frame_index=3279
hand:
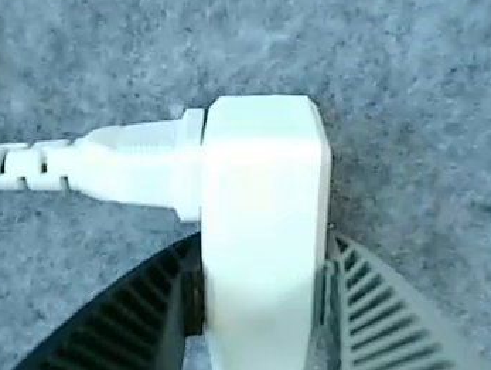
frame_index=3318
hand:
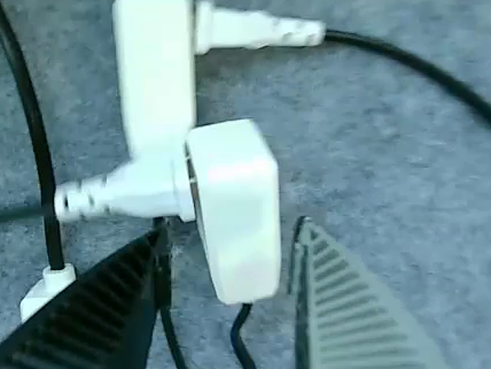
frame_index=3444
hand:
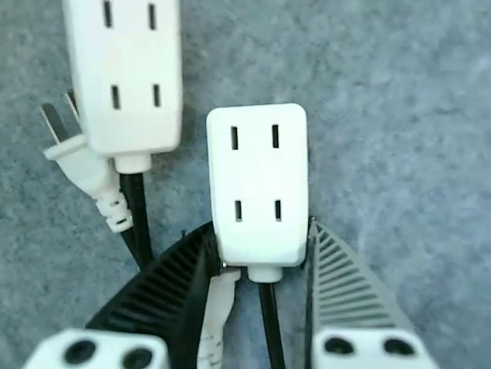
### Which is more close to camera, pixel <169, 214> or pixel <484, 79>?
Pixel <484, 79>

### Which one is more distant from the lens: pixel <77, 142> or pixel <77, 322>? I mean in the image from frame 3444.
Pixel <77, 322>

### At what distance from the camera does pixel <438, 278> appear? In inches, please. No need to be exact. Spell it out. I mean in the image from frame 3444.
Four inches

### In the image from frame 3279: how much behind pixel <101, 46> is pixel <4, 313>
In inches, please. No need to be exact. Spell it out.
One inch

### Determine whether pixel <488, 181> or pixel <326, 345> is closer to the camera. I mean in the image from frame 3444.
Pixel <326, 345>

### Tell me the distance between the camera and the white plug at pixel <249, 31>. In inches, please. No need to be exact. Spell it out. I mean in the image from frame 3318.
Six inches

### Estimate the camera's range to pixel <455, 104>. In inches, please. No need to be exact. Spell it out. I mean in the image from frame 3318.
Seven inches

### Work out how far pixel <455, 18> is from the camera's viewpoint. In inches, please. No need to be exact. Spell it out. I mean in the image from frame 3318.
Six inches

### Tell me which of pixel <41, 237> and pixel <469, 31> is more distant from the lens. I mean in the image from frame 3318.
Pixel <41, 237>

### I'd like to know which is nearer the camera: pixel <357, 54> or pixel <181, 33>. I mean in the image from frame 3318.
Pixel <181, 33>

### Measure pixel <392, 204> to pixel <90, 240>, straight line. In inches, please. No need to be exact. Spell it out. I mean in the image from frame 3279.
Three inches

